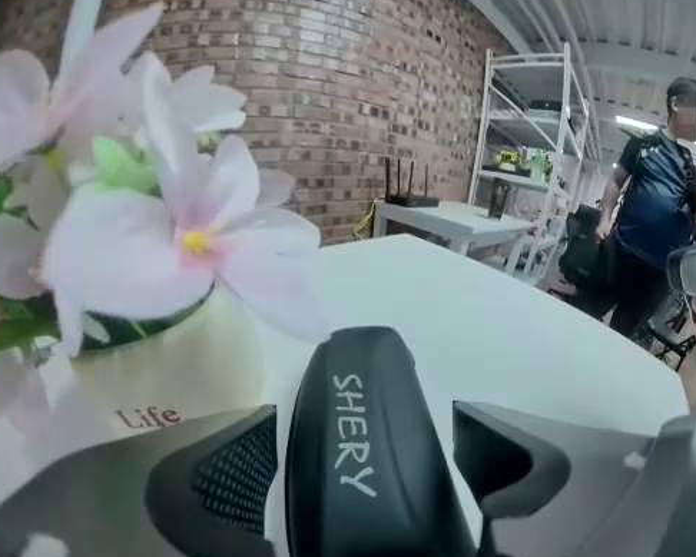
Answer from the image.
(1) Check if the surface at <380, 146> is closer to camera than the surface at <514, 401>. Return a boolean.
Solution: False
(2) Who is nearer to the camera, the surface at <320, 195> or the surface at <497, 281>?
Solution: The surface at <497, 281>.
(3) Say the depth of the surface at <454, 108>.
Solution: 113.2 cm.
(4) What distance is the surface at <394, 294> from the camera at?
Solution: 28.0 cm.
(5) Checking: how far is the surface at <408, 251> from my camera right now?
Solution: 41.7 cm.
(6) How distant is the surface at <320, 195> from the surface at <394, 294>?
Solution: 83.8 cm.
